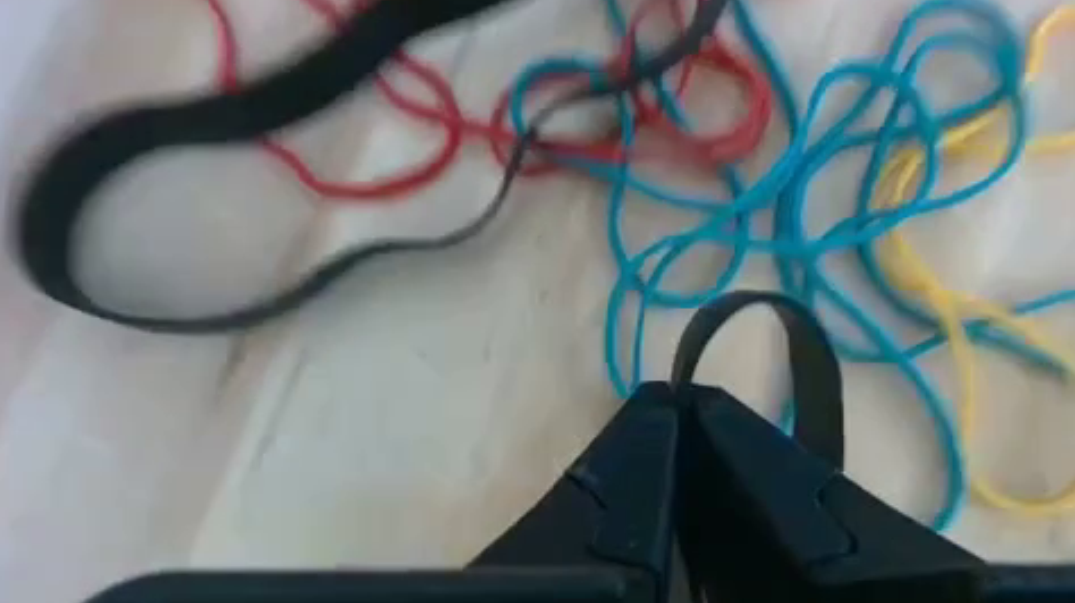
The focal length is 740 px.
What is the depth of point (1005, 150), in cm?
16.6
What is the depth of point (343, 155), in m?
0.156
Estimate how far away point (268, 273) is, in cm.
15.0
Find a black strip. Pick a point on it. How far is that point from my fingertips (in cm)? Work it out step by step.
Where the fingertips would meet: at (693, 421), depth ≈ 10.9 cm
Black strip: at (234, 116), depth ≈ 15.2 cm
Forward = object depth - fingertip depth = 15.2 - 10.9 = 4.3 cm
Right of the fingertips ≈ -9.0 cm
Down from the fingertips ≈ -5.5 cm
Straight-line distance = sqrt(forward^2 + right^2 + down^2) = sqrt(4.3^2 + (-9.0)^2 + (-5.5)^2) = 11.4 cm
